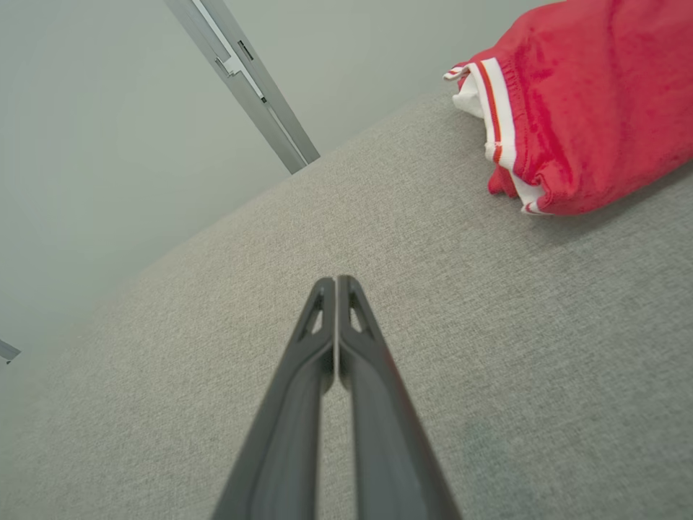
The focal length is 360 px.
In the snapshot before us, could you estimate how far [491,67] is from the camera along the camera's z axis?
0.226 m

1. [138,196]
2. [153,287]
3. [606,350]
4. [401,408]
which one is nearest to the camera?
[401,408]

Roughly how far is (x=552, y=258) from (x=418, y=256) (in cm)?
7.3

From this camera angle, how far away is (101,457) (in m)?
0.248

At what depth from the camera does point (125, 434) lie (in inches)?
9.91

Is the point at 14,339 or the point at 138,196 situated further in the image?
the point at 14,339

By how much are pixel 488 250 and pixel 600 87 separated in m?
0.106

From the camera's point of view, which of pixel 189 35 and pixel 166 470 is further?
pixel 189 35

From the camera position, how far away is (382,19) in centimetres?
61.6

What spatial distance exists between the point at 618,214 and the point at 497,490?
145 mm

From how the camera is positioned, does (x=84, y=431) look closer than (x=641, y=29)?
No

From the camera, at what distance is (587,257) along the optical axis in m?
0.180

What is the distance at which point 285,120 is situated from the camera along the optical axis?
0.699m

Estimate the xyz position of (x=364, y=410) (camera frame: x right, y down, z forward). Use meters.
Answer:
(0.003, 0.028, 0.066)

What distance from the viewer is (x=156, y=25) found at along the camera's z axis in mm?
573

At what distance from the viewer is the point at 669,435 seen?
128 mm

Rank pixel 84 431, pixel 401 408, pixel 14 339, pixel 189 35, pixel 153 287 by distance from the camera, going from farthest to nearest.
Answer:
pixel 14 339, pixel 189 35, pixel 153 287, pixel 84 431, pixel 401 408

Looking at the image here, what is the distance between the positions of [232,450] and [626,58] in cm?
31.0

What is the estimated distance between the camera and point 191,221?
79.6cm

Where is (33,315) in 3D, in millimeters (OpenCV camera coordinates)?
(-850, 153, 900)

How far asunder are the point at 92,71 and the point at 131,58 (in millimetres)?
76

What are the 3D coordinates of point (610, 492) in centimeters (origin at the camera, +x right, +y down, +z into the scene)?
(9.2, 8.1, 12.6)

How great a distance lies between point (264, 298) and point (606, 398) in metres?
0.212
